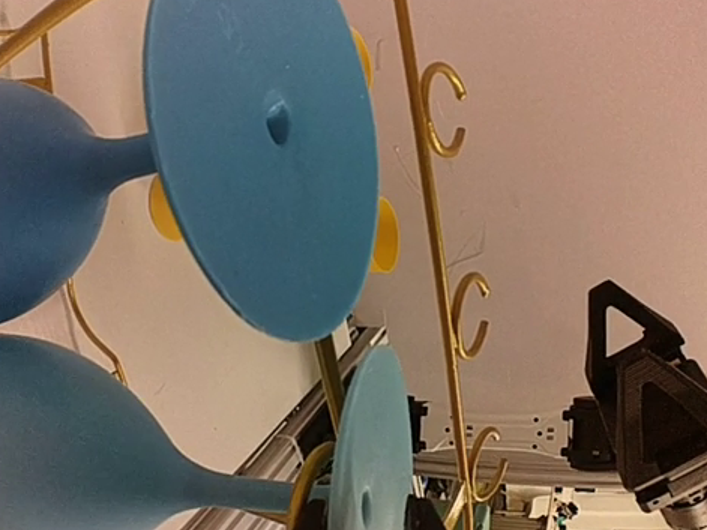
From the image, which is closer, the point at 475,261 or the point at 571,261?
the point at 571,261

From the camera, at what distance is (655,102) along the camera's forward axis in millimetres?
567

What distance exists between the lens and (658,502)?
224 mm

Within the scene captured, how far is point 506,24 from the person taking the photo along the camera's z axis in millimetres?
611

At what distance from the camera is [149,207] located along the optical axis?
0.466 metres

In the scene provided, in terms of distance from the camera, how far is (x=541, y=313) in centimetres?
74.7

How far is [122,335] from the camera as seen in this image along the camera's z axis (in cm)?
43.2

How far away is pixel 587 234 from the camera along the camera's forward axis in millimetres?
675

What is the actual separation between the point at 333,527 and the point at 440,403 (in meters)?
0.841

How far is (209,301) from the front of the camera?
0.540 metres

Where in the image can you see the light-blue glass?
(370, 491)

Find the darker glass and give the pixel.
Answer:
(258, 116)

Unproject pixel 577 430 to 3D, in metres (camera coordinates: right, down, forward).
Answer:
(0.274, 0.205, 0.567)

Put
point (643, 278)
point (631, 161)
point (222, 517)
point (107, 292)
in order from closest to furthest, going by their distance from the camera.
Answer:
point (107, 292)
point (222, 517)
point (631, 161)
point (643, 278)

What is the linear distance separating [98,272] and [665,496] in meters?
0.452

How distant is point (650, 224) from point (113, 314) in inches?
26.34

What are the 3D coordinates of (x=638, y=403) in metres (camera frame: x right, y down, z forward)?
(0.135, 0.067, 0.212)

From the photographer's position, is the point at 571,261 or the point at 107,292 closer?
the point at 107,292

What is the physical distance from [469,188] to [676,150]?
304mm
